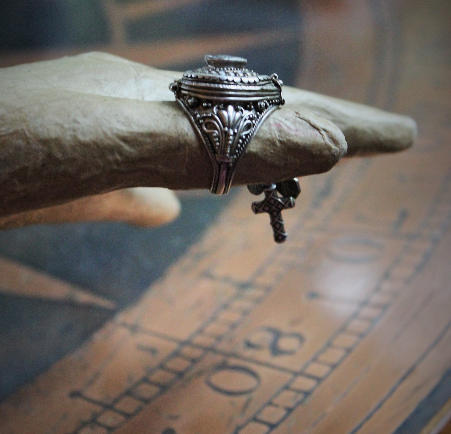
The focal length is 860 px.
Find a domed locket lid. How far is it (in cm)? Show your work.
Position in the image: (229, 80)
Edges: (177, 80), (282, 85)
Apparent size = sqrt((282 - 177)**2 + (85 - 80)**2) = 105 px
Physical size ~ 2.2 cm
Distance = focal length * physical size / apparent size = 860 * 2.2 / 105 = 18.0 cm
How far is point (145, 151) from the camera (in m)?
0.171
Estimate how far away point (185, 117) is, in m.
0.176
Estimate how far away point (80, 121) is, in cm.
16.7
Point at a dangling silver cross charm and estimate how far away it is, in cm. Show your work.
Position in the image: (276, 203)
Edges: (275, 242), (277, 182)
Apparent size = sqrt((277 - 275)**2 + (242 - 182)**2) = 60 px
Physical size ~ 1.3 cm
Distance = focal length * physical size / apparent size = 860 * 1.3 / 60 = 18.6 cm
